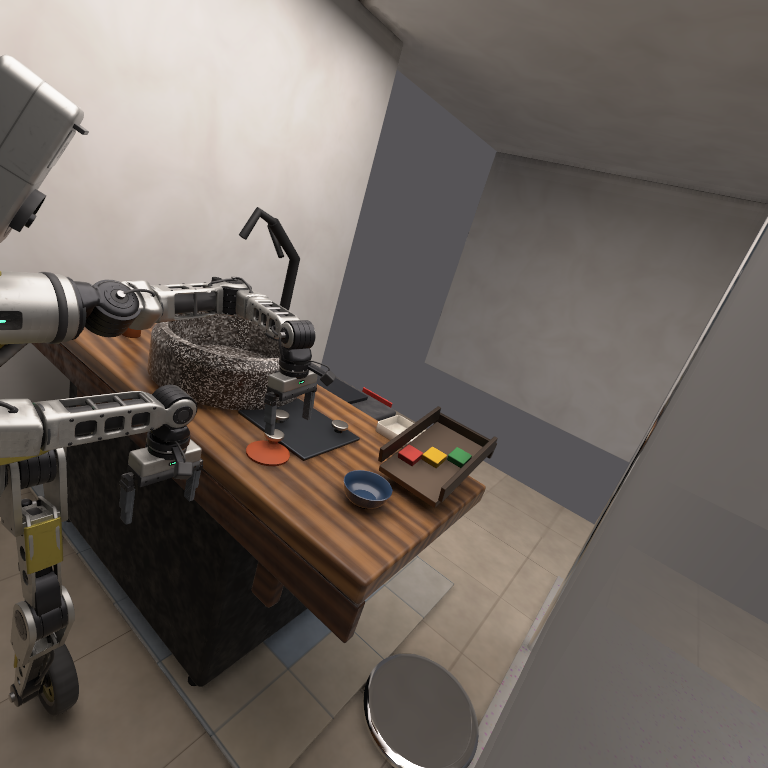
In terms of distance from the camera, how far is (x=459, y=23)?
228.0cm

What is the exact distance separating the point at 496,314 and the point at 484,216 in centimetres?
112.0

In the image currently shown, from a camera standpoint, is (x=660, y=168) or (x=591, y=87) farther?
(x=660, y=168)

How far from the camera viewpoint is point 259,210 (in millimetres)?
1289

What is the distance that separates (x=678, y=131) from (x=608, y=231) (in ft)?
5.393

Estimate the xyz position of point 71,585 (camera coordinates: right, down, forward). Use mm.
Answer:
(-1155, 745, 1644)

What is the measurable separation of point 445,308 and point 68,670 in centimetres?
488.2

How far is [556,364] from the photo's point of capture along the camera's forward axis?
4823 mm

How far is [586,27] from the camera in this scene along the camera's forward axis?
6.421ft

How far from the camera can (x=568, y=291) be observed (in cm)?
466.1

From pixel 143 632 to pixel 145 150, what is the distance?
189.1 cm

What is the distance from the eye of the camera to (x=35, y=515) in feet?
3.228

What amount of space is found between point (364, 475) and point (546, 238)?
172.97 inches

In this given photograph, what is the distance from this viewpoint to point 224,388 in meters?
1.243

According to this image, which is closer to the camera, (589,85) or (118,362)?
(118,362)

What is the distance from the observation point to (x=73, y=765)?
1187 mm

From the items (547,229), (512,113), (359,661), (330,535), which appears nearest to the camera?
(330,535)

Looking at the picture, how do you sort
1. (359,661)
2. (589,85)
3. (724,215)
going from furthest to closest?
(724,215)
(589,85)
(359,661)

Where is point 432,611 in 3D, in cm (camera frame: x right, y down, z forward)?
(22.1, 103.5, 202.2)

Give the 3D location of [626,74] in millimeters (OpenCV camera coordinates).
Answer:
(1236, -1577, 2265)

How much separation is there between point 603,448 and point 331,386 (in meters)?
3.944

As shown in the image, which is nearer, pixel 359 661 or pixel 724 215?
pixel 359 661

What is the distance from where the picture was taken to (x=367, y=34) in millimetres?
2503
